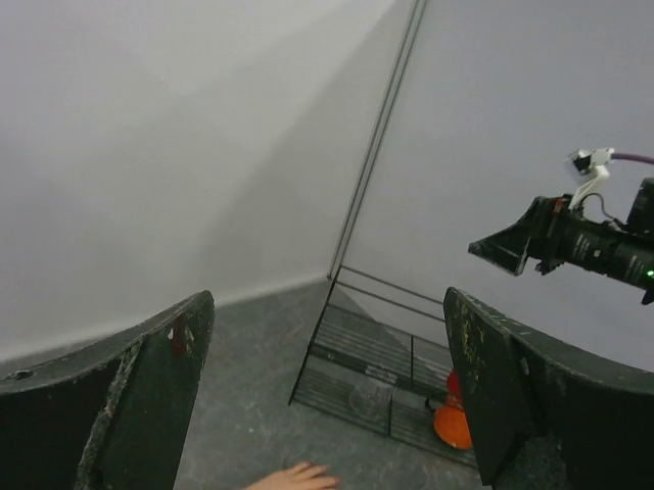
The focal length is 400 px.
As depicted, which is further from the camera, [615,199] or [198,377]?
[615,199]

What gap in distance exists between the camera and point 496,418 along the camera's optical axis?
0.102m

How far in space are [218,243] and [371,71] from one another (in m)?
0.583

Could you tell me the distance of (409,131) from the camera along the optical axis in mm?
1064

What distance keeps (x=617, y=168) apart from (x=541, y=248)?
43.8 centimetres

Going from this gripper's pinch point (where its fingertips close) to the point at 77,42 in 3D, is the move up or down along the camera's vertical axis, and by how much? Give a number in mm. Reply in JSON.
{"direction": "up", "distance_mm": 331}

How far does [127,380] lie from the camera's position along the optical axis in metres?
0.085

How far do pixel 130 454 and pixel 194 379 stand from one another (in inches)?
1.64

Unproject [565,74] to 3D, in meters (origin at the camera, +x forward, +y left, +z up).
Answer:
(0.798, -0.468, 0.347)

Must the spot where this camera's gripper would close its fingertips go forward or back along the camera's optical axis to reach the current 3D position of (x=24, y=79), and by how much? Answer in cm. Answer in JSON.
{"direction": "forward", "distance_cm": 43.7}

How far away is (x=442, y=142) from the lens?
1.001 meters

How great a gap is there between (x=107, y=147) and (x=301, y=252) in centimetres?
61.2

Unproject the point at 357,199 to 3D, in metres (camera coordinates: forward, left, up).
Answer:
(1.209, -0.073, 0.141)

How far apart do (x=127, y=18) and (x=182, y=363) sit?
0.713 m

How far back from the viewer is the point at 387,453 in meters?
0.792

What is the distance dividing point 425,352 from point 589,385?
1.081 metres

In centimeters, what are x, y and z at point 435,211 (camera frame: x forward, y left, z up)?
(103.9, -26.6, 9.0)

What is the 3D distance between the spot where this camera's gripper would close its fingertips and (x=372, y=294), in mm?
1097

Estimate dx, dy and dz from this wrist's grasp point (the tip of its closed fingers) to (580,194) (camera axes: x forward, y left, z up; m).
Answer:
(0.325, -0.298, 0.081)

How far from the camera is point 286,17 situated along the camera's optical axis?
0.813 meters

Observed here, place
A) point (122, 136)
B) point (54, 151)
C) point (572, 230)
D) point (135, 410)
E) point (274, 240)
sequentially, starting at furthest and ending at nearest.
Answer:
point (274, 240)
point (122, 136)
point (54, 151)
point (572, 230)
point (135, 410)

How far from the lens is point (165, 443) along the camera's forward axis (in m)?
0.106

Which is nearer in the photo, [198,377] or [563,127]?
[198,377]

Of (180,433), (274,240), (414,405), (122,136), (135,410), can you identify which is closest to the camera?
(135,410)

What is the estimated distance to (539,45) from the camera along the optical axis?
823 mm

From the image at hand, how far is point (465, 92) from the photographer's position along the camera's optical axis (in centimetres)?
94.7

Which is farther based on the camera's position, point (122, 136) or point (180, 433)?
point (122, 136)
